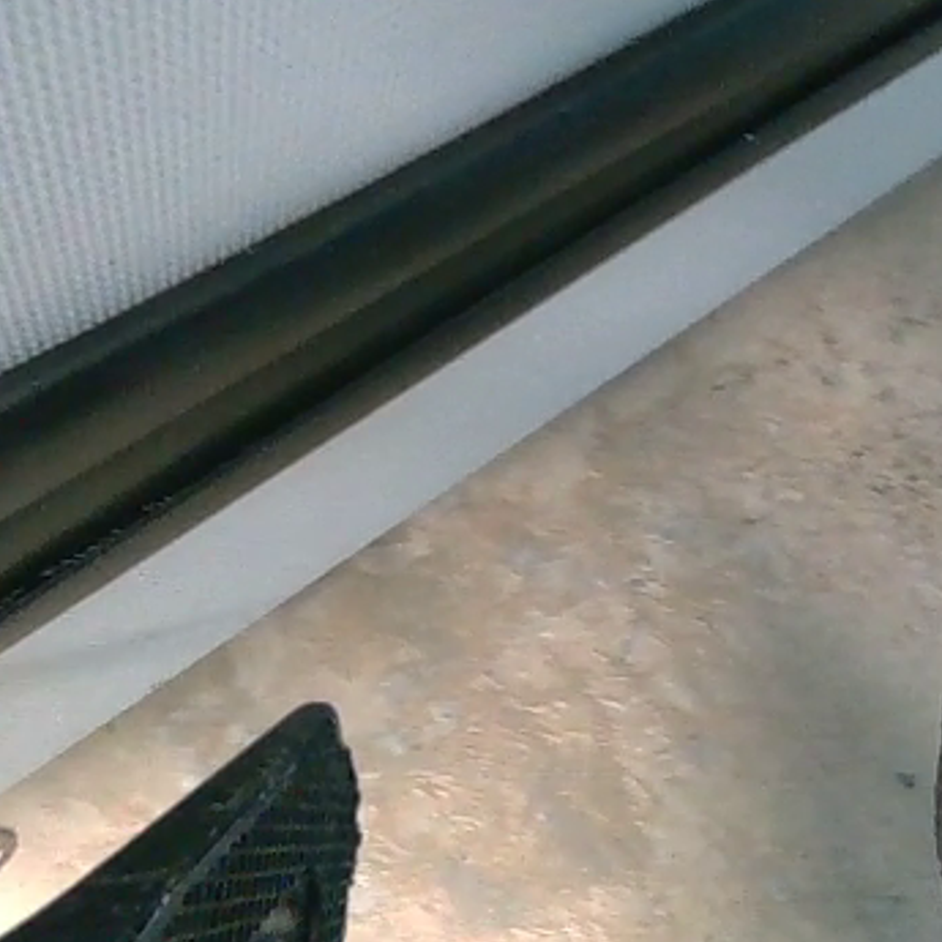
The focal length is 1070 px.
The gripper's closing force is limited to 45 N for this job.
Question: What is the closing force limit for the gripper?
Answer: 45 N

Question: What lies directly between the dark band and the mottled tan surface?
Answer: A pale, smooth strip

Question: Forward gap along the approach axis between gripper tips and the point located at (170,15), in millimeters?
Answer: 7 millimetres.

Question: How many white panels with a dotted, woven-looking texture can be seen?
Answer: There is one.

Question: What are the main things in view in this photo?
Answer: White textured panel, dark band, pale strip, mottled tan surface, black ridged gripper finger

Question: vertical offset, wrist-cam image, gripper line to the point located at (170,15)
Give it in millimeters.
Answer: 62 millimetres up.

